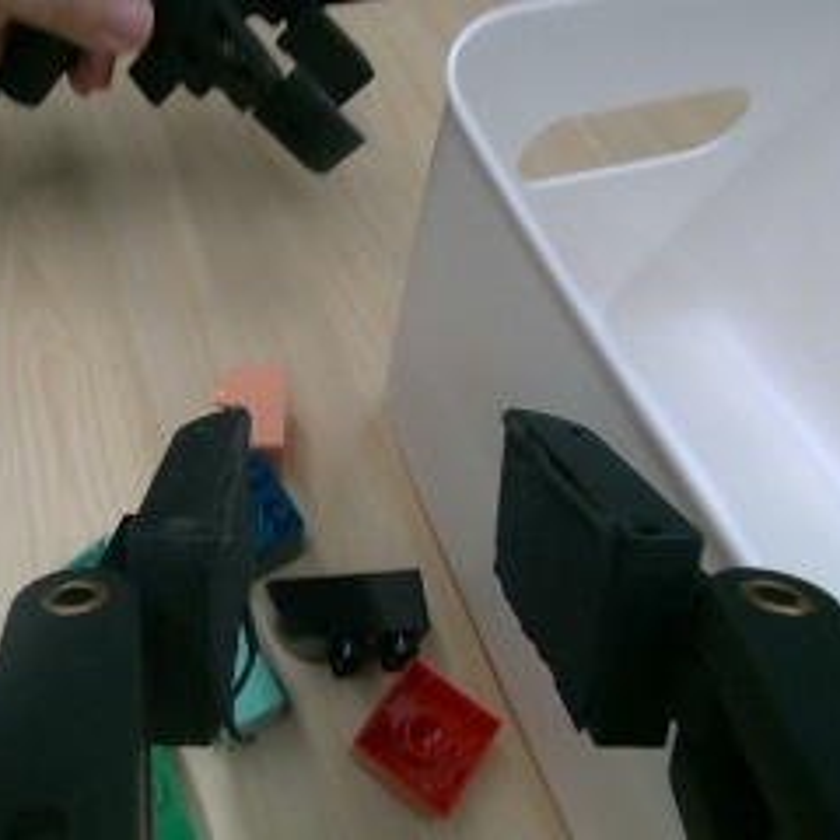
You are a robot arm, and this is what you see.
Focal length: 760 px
> open gripper how much for the red brick @ x=428, y=736?
[A] 3.2 centimeters [B] 1.5 centimeters
A
> Please compute the straight-line distance between the red brick @ x=428, y=736 and the black brick @ x=351, y=621.
[A] 8.8 centimeters [B] 4.1 centimeters
B
